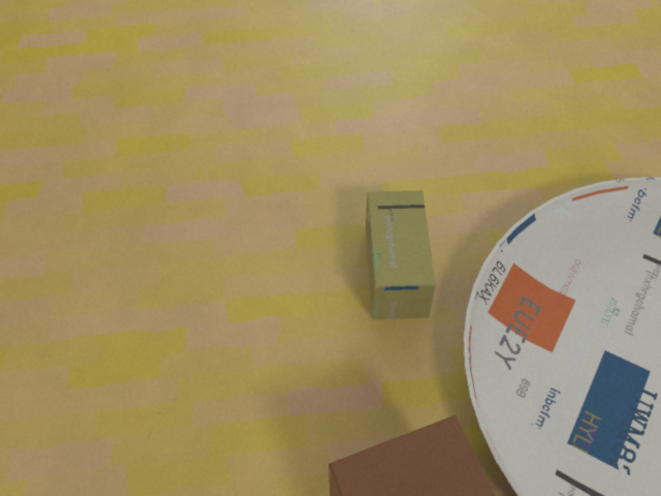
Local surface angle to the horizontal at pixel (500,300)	25°
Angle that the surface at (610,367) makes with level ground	0°
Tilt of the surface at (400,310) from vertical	0°
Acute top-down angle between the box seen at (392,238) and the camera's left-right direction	88°
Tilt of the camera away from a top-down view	35°
